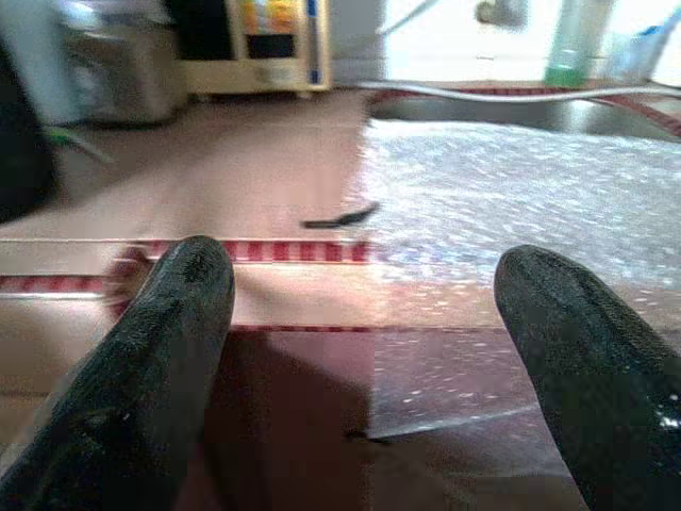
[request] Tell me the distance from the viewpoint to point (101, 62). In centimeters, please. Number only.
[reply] 50.8
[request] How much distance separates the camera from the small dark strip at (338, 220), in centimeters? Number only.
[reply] 35.2
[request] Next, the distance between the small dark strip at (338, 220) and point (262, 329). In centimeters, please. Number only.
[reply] 11.5
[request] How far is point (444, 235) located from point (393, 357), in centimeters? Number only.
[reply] 12.9
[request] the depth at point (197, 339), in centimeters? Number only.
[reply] 7.6
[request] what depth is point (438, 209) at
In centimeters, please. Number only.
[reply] 33.6
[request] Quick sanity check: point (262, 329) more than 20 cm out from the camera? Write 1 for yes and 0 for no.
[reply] 1
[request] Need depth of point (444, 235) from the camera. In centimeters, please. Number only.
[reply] 31.7
